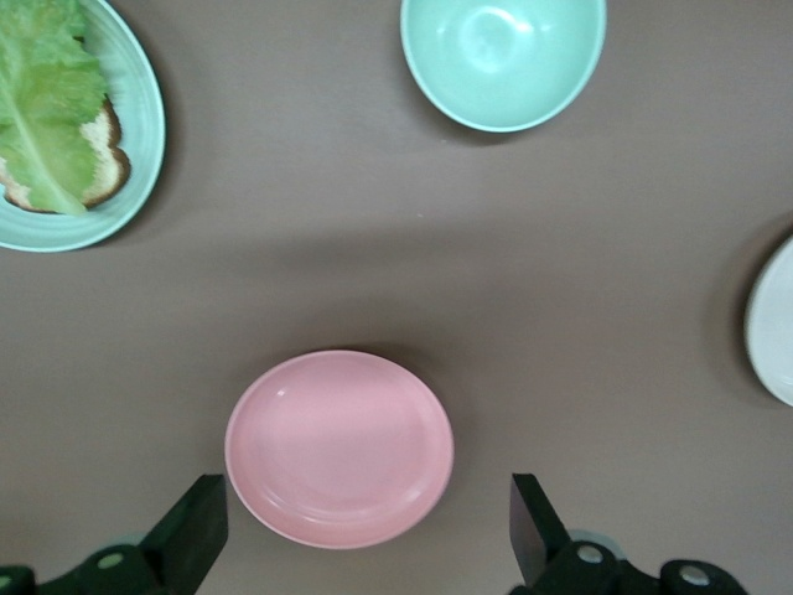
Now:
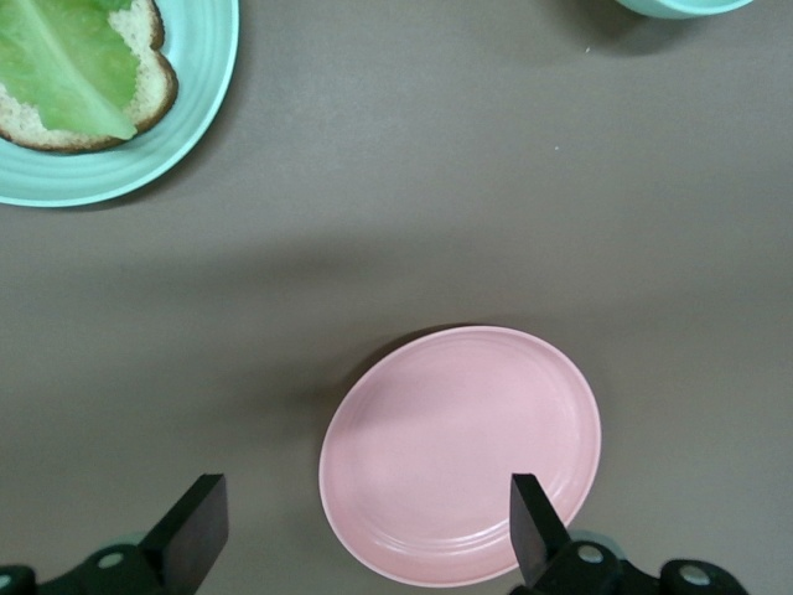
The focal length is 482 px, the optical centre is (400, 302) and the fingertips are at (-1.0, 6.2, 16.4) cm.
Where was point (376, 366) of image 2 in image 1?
[270, 371]
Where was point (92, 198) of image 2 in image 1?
[70, 246]
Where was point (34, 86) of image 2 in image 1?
[27, 177]
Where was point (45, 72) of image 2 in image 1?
[32, 170]
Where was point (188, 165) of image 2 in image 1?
[140, 221]
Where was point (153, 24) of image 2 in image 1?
[109, 131]
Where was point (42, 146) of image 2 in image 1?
[38, 210]
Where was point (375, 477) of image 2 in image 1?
[273, 456]
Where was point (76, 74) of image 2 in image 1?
[47, 174]
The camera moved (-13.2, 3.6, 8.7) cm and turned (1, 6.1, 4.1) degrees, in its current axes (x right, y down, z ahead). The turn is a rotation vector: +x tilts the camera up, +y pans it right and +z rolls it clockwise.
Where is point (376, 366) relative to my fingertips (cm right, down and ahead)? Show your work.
Match in image 1: (270, 371)
Lens distortion: small
With the camera's turn undone = (270, 371) rotated by (-1, -6.1, -4.1) degrees = (219, 394)
Parallax in x = 219 - 376 = -157 px
Pixels from centre = 219 - 400 = -181 px
Depth = (focal length * move right - pixels from centre * move ahead) / parallax = (482 * (-13.2) - (-181) * 8.7) / (-157) = (-6362.4 - (-1574.7)) / (-157) = -4787.7 / (-157) = 30.5 cm
Right of the camera = (x - centre x) * depth / focal length = (376 - 400) * 30.5 / 482 = -1.5 cm
Down from the camera = (y - centre y) * depth / focal length = (366 - 302) * 30.5 / 482 = 4.0 cm
From the fingertips = (right, down, depth) - fingertips = (-1.5, 4.0, 30.5) - (-1.0, 6.2, 16.4) = (-0.5, -2.2, 14.1) cm
Between the fingers? no
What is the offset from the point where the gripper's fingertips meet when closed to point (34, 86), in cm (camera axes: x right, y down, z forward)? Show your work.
Match in image 1: (27, 177)
Lens distortion: small
With the camera's turn undone = (27, 177) rotated by (-1, -6.1, -4.1) degrees = (-70, 206)
Parallax in y = 206 - 86 = 120 px
Pixels from centre = 206 - 302 = -96 px
Depth = (focal length * move down - pixels from centre * move ahead) / parallax = (482 * 3.6 - (-96) * 8.7) / 120 = (1735.2 - (-835.2)) / 120 = 2570.4 / 120 = 21.4 cm
Right of the camera ≈ -16.4 cm
Down from the camera ≈ -9.8 cm
From the fingertips = (right, down, depth) - fingertips = (-16.4, -9.8, 21.4) - (-1.0, 6.2, 16.4) = (-15.4, -16.0, 5.0) cm
Between the fingers? no
